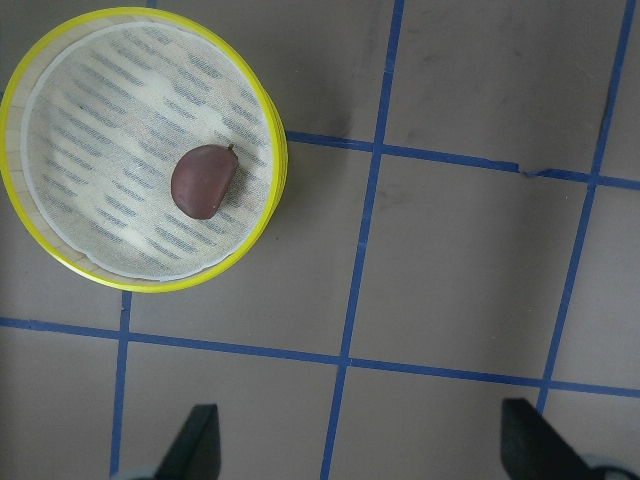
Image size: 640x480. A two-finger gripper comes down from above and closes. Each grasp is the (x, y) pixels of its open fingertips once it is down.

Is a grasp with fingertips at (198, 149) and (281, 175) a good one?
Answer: No

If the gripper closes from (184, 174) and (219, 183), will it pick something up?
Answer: No

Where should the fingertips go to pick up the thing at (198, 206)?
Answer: [[163, 163], [238, 196]]

